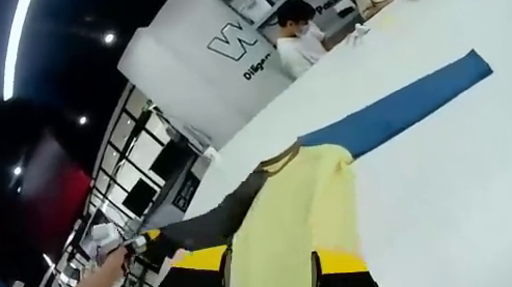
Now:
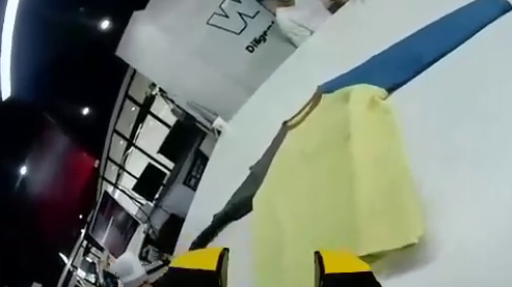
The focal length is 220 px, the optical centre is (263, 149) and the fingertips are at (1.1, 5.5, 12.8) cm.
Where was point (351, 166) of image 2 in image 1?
[311, 224]
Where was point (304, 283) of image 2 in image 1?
out of view
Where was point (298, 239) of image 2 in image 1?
[265, 275]
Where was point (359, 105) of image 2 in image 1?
[328, 166]
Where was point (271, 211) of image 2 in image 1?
[246, 248]
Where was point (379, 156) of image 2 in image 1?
[337, 221]
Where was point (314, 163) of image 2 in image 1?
[283, 214]
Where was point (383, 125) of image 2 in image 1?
[344, 191]
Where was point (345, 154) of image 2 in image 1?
[309, 213]
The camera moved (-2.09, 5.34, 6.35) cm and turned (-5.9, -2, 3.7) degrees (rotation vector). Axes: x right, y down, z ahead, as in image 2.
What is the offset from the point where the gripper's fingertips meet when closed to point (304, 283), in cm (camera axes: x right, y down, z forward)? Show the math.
In image 1: out of view, so can't triangulate
Depth ≈ 19.9 cm
Right of the camera ≈ 4.4 cm
Down from the camera ≈ 14.3 cm
From the fingertips = (right, down, depth) − fingertips = (4.4, 14.3, 19.9) − (1.1, 5.5, 12.8) = (3.3, 8.8, 7.1) cm
Between the fingers? no
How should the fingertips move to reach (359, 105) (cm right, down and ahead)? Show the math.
In image 1: (328, 166)
Lens distortion: too large to triangulate
Depth ≈ 30.4 cm
Right of the camera ≈ 14.6 cm
Down from the camera ≈ -6.7 cm
From the fingertips = (right, down, depth) − fingertips = (14.6, -6.7, 30.4) − (1.1, 5.5, 12.8) = (13.5, -12.2, 17.6) cm
Between the fingers? no
